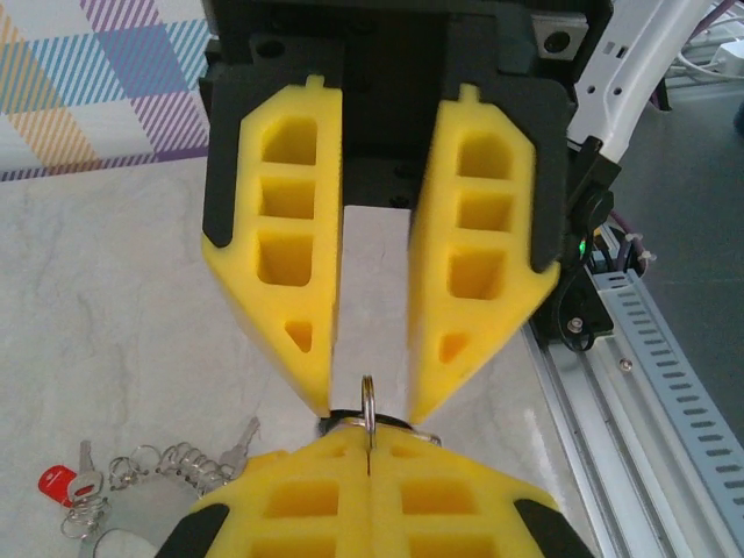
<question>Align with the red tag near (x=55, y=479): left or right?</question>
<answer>Should be left.</answer>
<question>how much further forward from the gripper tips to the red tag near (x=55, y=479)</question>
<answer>Looks like 194 mm.</answer>
